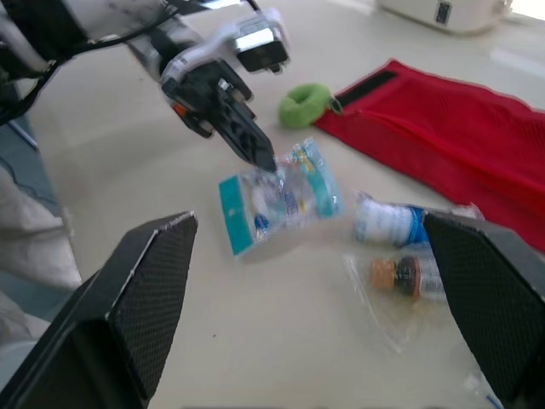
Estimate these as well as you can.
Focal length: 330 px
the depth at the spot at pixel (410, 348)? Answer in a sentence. The z-distance from the camera to the spot at pixel (410, 348) is 20.5 centimetres.
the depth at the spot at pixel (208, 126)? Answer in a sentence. The z-distance from the camera to the spot at pixel (208, 126) is 30.4 centimetres.
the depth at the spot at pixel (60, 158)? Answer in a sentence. The z-distance from the camera to the spot at pixel (60, 158) is 35.3 centimetres.
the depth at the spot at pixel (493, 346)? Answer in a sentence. The z-distance from the camera to the spot at pixel (493, 346) is 7.0 centimetres.
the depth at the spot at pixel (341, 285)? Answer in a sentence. The z-distance from the camera to the spot at pixel (341, 285) is 23.7 centimetres.
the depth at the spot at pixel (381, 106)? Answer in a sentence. The z-distance from the camera to the spot at pixel (381, 106) is 38.7 centimetres.
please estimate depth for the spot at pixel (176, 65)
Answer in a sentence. The distance between the lens and the spot at pixel (176, 65) is 27.4 centimetres.
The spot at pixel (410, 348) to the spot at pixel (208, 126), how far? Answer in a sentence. The direct distance between the spot at pixel (410, 348) and the spot at pixel (208, 126) works out to 24.1 centimetres.
